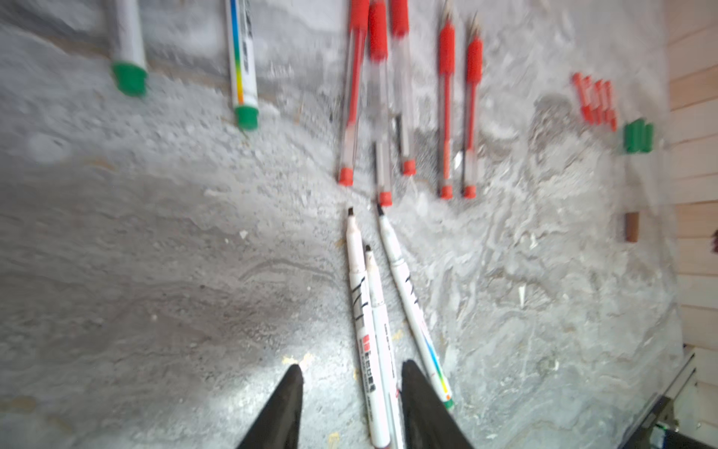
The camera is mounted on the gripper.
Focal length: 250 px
Q1. Depth order question: does the spot at pixel x=331, y=179 come after the spot at pixel x=605, y=55 going away from the camera? (Y/N)
A1. N.

Q2. Could you estimate how far the spot at pixel x=129, y=133 is from the camera? Report lengths in inches. Use a full sentence.
A2. Judging by eye, the spot at pixel x=129, y=133 is 3.9 in from the camera.

Q3. What is the distance between the camera and the spot at pixel x=472, y=59? Report lengths in inches. Use a full sentence.
A3. The spot at pixel x=472, y=59 appears at a camera distance of 7.6 in.

